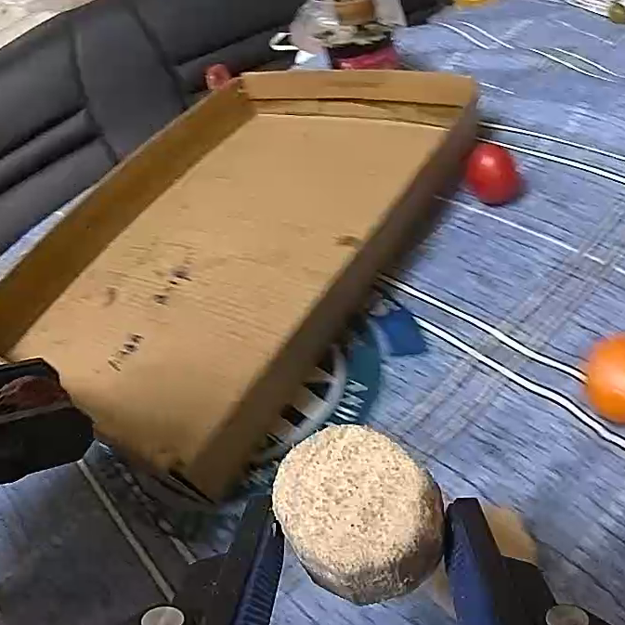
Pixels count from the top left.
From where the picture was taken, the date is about sixteen centimetres away.
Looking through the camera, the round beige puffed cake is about ten centimetres away.
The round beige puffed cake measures three centimetres across.
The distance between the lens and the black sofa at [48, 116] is ninety-nine centimetres.
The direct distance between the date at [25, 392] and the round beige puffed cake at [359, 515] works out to twelve centimetres.
